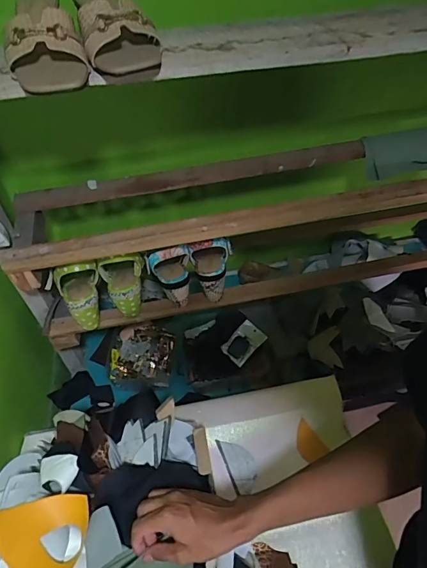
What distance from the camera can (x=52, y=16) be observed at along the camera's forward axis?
0.460 metres

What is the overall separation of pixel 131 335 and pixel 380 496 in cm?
67.9

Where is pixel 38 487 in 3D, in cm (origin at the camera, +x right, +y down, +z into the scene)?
(-24.4, 28.5, 56.6)

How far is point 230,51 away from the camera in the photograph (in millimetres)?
505

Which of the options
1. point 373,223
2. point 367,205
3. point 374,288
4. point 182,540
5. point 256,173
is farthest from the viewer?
point 374,288

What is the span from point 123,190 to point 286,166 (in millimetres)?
323

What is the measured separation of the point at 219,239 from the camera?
0.727 metres

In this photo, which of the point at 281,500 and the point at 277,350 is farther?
the point at 277,350

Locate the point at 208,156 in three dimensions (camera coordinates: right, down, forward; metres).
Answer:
(-0.013, -0.297, 0.939)

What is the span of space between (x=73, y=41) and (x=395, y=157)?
0.610m

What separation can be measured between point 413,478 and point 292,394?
0.360 m

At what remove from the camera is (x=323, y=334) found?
1.013 m

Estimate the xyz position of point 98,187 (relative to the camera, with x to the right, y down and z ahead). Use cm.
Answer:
(-22.0, -18.6, 77.7)

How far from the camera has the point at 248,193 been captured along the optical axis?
1.037 m

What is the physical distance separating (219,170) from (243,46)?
0.278 meters

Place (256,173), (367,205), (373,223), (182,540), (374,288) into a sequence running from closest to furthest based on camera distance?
(182,540)
(367,205)
(256,173)
(373,223)
(374,288)

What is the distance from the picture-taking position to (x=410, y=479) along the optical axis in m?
0.450

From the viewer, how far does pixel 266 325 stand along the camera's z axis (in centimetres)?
97.9

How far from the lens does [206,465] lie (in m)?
0.640

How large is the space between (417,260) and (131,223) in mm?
699

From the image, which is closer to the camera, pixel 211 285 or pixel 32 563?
pixel 32 563

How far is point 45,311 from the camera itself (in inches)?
33.47

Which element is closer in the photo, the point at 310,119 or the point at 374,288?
the point at 310,119
